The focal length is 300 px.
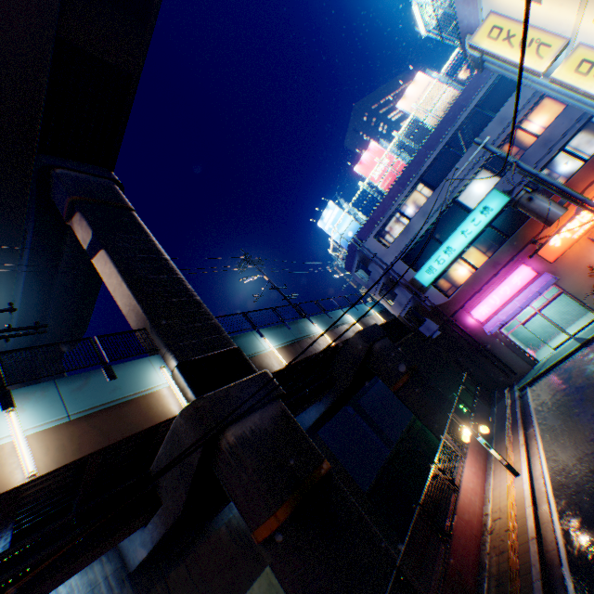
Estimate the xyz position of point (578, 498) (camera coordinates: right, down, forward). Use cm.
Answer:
(811, 581, 855)

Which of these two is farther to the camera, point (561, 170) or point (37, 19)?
point (561, 170)

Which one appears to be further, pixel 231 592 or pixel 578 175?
pixel 578 175

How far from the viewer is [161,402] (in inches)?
396

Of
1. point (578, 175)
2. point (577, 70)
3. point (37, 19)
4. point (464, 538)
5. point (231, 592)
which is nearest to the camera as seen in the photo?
point (577, 70)

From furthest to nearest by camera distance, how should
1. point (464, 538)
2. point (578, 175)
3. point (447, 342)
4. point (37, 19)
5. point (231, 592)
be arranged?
1. point (447, 342)
2. point (578, 175)
3. point (231, 592)
4. point (37, 19)
5. point (464, 538)

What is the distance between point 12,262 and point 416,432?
1627 inches

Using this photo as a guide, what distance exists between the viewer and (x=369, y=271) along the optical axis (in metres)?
27.1

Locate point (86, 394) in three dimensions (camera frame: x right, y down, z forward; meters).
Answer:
(-6.32, 2.94, 8.92)

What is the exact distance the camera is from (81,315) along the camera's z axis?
896 inches

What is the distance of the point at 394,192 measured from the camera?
2364 cm

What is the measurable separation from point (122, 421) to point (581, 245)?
82.5ft

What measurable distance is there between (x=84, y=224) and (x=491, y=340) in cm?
2547

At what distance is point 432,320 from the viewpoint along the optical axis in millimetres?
22969

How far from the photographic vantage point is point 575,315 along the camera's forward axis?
20.6 metres

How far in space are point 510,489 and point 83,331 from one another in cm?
2873

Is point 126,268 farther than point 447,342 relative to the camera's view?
No

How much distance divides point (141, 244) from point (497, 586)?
18.3 m

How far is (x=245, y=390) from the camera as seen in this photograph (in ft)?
37.1

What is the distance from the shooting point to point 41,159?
15922 mm

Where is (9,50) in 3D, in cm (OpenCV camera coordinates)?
(-1161, -996, 1200)

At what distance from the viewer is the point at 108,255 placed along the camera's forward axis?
13320mm

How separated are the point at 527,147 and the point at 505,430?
17.6m
